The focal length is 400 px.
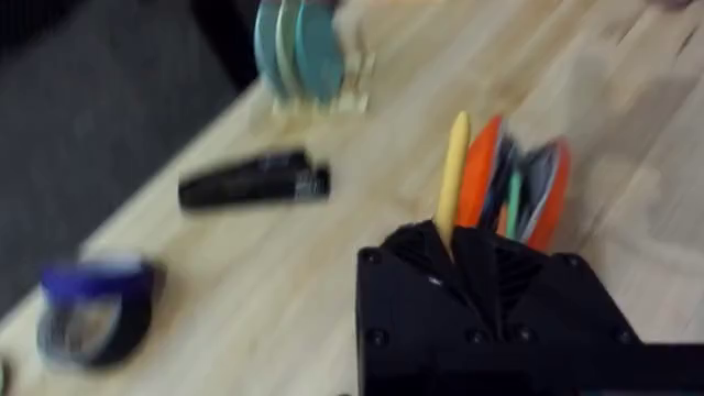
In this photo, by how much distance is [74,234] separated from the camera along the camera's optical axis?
1.67 meters

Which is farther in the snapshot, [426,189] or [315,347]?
[426,189]

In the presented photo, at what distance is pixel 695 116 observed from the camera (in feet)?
1.37

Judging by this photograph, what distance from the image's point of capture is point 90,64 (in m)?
2.22

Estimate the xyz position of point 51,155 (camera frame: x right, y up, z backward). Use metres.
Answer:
(-1.436, 0.224, -1.929)

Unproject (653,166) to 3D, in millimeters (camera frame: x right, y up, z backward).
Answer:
(305, 35, -400)

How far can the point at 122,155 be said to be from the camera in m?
1.82

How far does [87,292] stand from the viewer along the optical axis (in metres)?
0.38

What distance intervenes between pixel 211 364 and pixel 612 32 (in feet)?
1.95

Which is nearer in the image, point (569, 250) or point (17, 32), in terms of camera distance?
point (569, 250)

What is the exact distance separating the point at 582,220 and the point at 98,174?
1.96 metres

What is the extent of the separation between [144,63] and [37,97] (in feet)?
2.06

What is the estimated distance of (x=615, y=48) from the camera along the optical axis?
0.48 m

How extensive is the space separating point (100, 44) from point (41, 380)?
2.43 metres

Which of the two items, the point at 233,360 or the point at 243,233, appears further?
the point at 243,233

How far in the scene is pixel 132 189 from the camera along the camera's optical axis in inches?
67.26

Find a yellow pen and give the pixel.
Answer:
[452,171]

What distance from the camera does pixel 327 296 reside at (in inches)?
16.05
